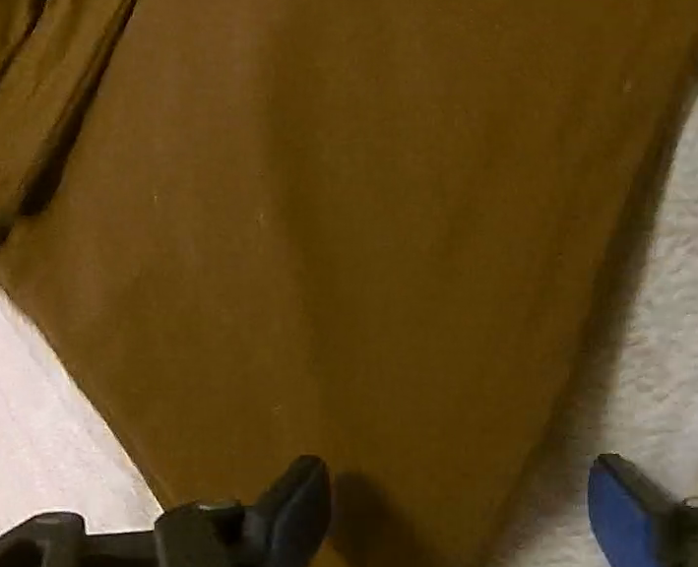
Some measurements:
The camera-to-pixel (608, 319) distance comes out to 158 mm.
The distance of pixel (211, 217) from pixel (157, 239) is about 34 mm.
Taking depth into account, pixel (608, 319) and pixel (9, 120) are 388 mm apart.
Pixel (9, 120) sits 413 mm from the camera.
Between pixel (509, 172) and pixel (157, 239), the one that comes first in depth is pixel (509, 172).
